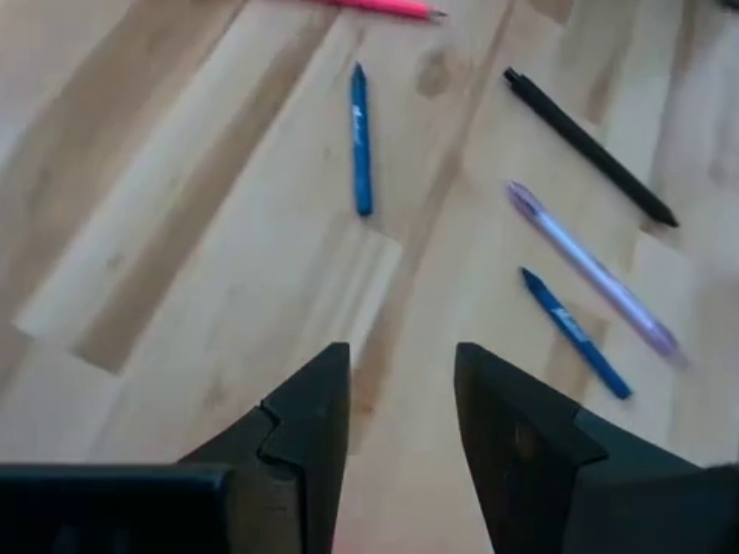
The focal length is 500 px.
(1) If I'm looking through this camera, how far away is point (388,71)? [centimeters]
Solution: Approximately 28.4 centimeters.
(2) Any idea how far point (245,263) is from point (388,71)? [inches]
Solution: Approximately 5.6 inches.
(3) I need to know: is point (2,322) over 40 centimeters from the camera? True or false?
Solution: False.
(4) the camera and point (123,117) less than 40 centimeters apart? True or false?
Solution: True.
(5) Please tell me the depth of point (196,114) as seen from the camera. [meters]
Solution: Approximately 0.239 meters.
